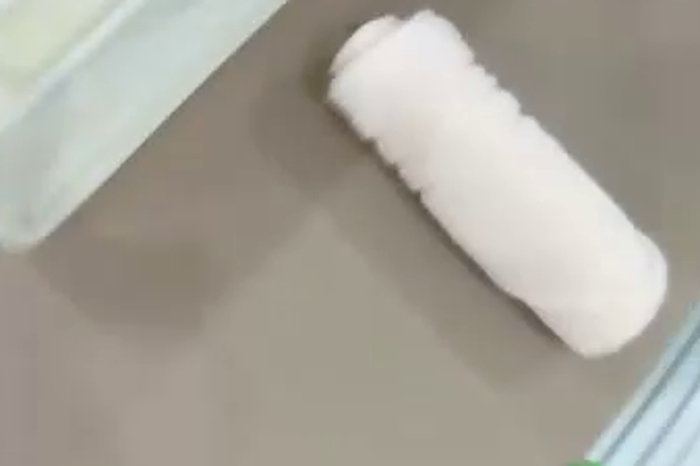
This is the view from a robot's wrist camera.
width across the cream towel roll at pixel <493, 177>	2.9 in
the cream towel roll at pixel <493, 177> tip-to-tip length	8.4 in
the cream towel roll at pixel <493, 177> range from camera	14.4 in
